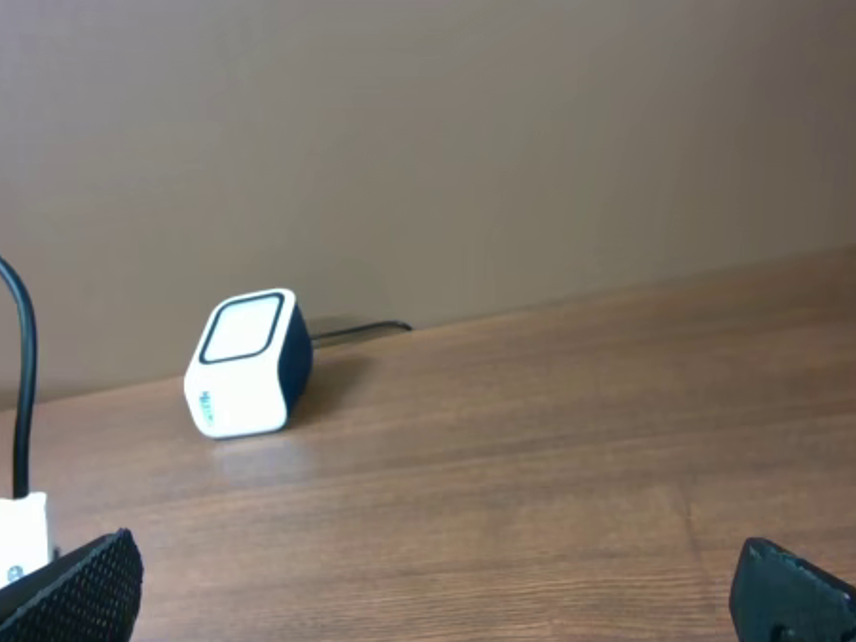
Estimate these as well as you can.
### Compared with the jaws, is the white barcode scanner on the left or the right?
left

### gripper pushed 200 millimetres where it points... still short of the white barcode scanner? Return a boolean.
true

